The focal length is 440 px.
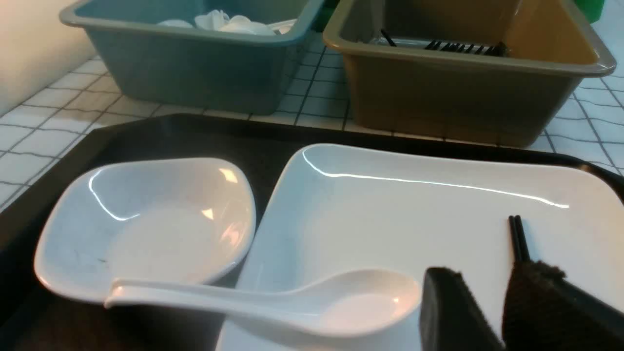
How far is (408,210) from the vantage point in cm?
33.1

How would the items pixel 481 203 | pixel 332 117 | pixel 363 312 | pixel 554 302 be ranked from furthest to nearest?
pixel 332 117 > pixel 481 203 > pixel 363 312 > pixel 554 302

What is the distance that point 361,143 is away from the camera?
397 mm

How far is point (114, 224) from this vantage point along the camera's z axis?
30.7 cm

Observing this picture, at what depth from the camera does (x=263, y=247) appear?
286 millimetres

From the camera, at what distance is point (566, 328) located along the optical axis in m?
0.083

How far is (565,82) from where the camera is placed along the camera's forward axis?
0.342 m

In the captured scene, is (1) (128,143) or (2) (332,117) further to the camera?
(2) (332,117)

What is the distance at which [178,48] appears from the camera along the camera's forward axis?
1.297 feet

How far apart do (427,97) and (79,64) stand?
0.410 meters

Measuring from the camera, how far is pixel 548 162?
0.373 meters

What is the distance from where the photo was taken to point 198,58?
403 mm

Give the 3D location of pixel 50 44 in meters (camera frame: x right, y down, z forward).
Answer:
(-0.292, -0.151, 0.480)

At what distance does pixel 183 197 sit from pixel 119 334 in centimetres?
10.7

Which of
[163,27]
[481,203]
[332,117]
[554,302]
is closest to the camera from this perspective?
[554,302]

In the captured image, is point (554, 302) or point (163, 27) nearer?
point (554, 302)

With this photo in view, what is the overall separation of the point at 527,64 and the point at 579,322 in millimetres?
298

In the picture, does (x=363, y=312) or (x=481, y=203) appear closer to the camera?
(x=363, y=312)

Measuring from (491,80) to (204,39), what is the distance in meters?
0.239

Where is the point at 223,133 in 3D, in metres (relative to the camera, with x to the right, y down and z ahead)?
(-0.091, -0.047, 0.413)

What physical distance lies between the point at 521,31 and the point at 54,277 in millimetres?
544

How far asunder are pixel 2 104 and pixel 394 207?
39.4 cm

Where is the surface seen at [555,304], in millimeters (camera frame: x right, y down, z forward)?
(47, 24, 90)
